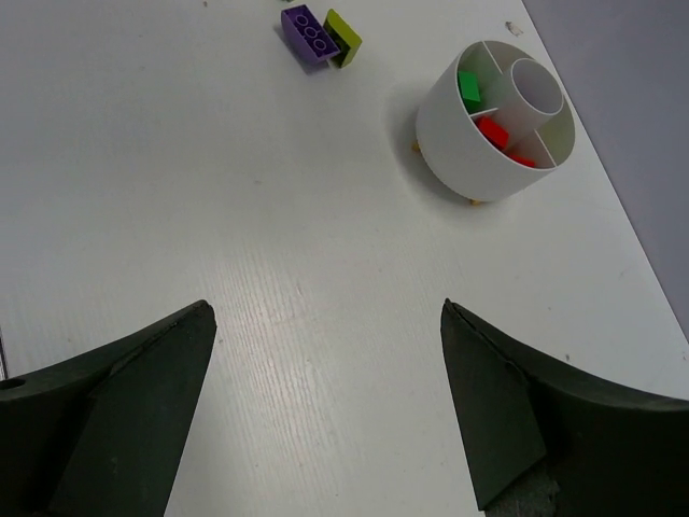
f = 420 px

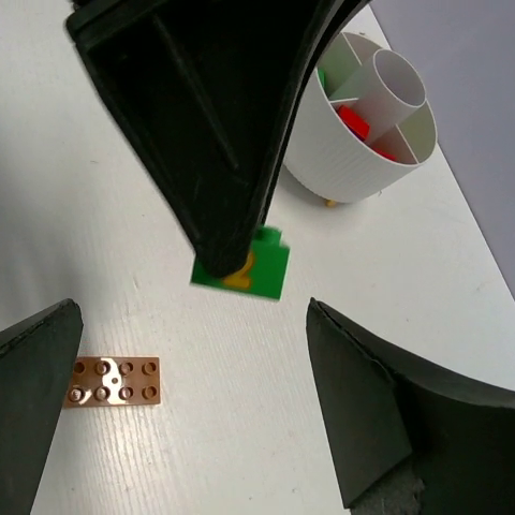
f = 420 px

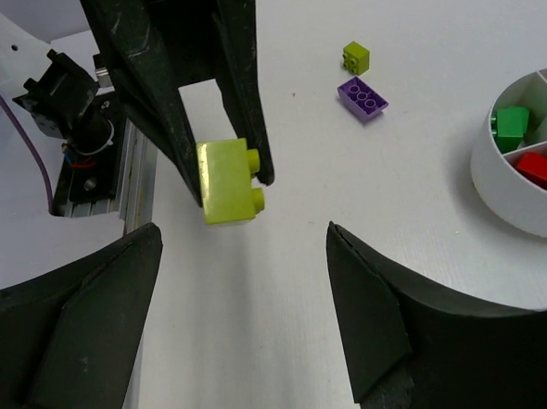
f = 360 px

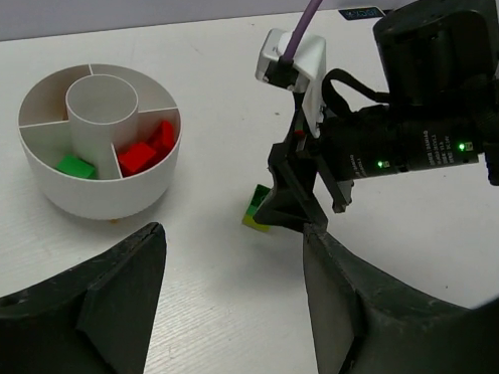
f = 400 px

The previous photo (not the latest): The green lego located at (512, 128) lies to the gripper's right.
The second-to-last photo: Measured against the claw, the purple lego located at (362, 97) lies right.
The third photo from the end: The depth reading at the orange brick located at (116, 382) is 0.28 m.
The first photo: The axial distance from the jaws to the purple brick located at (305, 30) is 0.37 m.
